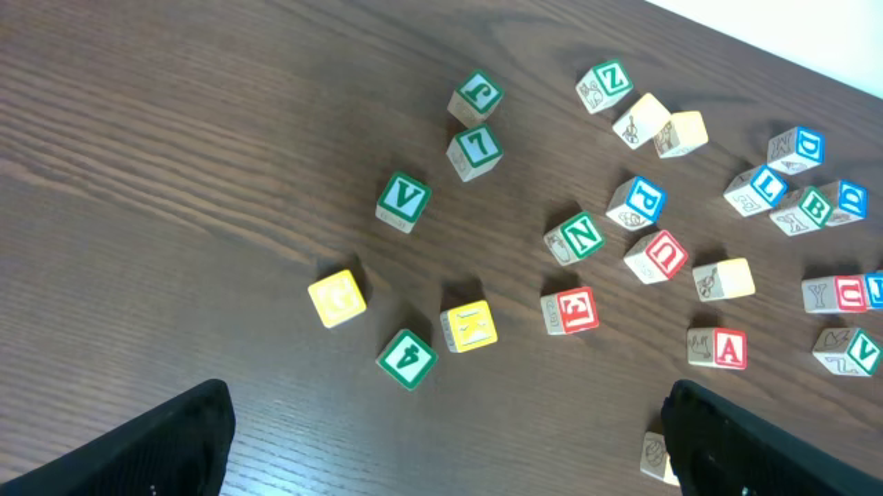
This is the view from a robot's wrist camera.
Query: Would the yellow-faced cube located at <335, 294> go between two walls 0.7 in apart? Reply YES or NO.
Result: NO
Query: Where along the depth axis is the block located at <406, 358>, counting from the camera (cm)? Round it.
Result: 30
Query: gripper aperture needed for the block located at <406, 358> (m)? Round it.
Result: 0.03
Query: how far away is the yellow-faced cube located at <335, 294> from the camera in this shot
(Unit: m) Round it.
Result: 0.30
